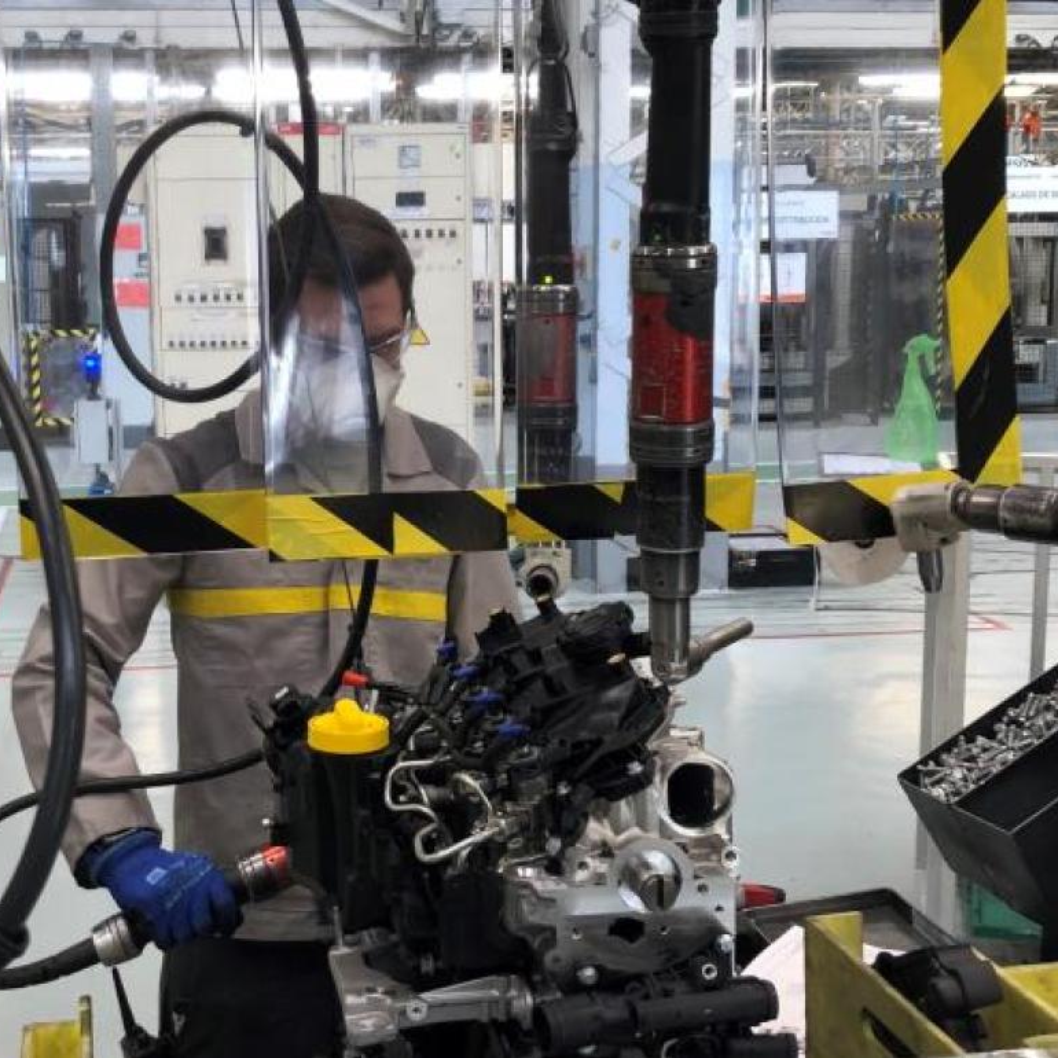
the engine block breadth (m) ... 0.6
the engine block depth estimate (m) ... 2.1
